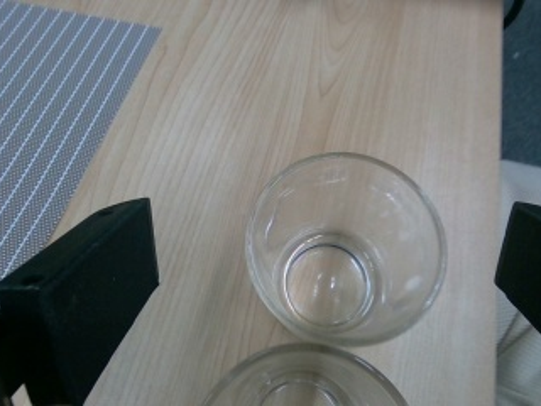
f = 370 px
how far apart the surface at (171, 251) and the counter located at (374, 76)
about 0.190 meters

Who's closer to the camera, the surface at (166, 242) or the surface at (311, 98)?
the surface at (166, 242)

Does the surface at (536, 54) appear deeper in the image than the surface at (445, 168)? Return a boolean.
true

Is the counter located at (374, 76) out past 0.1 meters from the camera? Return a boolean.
true

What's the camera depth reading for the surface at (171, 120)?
about 0.262 meters

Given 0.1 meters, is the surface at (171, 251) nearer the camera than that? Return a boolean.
false

